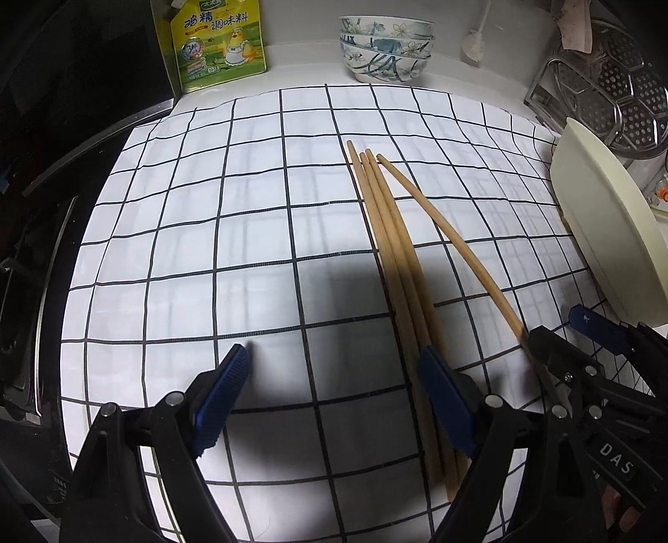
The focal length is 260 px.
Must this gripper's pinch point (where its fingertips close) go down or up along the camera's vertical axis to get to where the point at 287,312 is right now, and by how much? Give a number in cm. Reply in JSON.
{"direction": "up", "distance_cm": 1.8}

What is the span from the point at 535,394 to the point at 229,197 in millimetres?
246

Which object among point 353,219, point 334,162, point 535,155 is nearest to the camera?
point 353,219

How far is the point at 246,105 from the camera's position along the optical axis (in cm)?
19.9

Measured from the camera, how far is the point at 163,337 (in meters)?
0.12

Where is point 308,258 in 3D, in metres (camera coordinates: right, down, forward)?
(-0.014, -0.012, 0.145)

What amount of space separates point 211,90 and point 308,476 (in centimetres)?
41.7

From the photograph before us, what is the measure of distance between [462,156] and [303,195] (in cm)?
16.0

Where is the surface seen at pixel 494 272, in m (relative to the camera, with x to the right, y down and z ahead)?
(0.110, -0.005, 0.150)

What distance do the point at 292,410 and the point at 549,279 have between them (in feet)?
0.69

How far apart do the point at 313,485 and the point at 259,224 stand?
15.0 cm

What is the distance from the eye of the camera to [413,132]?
206 millimetres

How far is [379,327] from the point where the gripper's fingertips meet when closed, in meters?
0.03

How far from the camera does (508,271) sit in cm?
15.2

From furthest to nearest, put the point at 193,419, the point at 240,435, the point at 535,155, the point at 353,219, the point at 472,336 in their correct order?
the point at 535,155
the point at 353,219
the point at 472,336
the point at 240,435
the point at 193,419

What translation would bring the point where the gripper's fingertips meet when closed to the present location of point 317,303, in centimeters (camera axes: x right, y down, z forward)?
(-0.8, -2.2, 0.4)

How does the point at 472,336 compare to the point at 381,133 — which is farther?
the point at 381,133

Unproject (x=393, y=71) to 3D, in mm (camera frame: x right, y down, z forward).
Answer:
(69, -241, 217)

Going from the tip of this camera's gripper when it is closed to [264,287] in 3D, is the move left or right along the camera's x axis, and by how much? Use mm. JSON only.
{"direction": "left", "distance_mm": 38}

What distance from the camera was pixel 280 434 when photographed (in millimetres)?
105

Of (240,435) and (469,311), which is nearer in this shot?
(240,435)

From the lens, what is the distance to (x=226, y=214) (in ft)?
0.51

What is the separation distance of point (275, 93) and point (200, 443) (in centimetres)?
27.9

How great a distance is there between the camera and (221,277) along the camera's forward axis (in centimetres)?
13.6

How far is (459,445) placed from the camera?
0.06m

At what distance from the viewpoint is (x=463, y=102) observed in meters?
0.22

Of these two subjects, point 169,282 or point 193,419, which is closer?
point 193,419
